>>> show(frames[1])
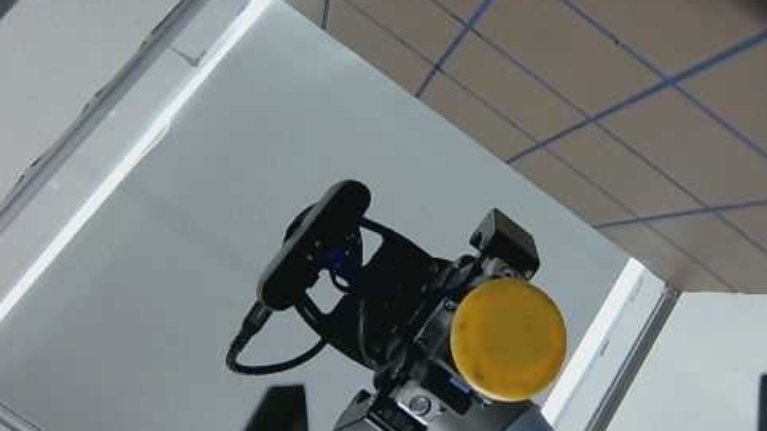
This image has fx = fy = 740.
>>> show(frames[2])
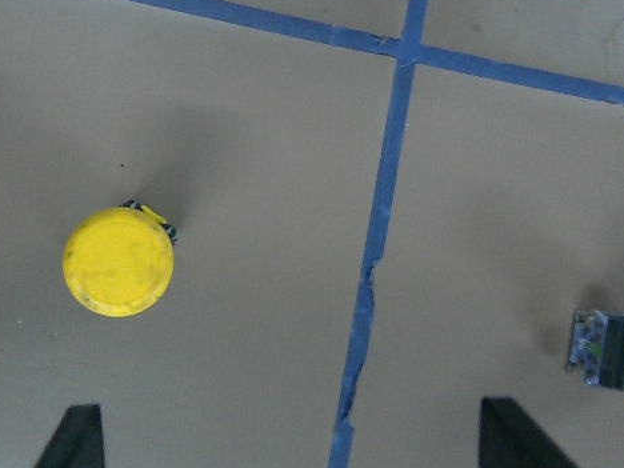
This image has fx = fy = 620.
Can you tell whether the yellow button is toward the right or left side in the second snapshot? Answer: Left
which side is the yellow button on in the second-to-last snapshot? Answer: Right
